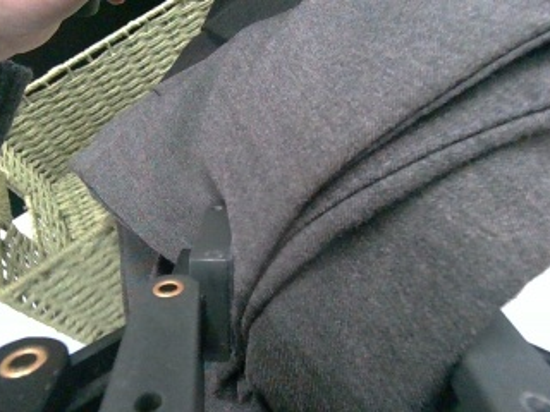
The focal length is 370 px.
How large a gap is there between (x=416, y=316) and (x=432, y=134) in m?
0.030

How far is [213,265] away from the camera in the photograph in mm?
80

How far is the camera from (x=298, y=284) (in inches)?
2.87

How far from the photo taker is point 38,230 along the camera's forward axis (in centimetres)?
33.3

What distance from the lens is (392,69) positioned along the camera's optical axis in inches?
2.71

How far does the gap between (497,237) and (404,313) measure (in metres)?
0.019

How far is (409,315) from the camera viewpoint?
0.063m

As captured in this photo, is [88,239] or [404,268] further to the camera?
[88,239]

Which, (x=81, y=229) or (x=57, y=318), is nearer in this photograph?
(x=57, y=318)

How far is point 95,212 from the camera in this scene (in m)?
0.410

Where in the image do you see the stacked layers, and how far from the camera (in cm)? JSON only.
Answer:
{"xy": [404, 213], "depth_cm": 6.6}

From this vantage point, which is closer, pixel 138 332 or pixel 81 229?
pixel 138 332

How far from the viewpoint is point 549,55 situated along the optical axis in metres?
0.063

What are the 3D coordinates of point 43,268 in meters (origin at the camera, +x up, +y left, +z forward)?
(-0.041, 0.151, 0.234)

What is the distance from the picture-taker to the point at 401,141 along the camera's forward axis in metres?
0.066

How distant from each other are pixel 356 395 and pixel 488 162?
0.045 m

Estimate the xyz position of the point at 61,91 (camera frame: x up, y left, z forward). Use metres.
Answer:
(0.128, 0.240, 0.404)

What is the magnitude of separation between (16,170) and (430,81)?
0.433 meters
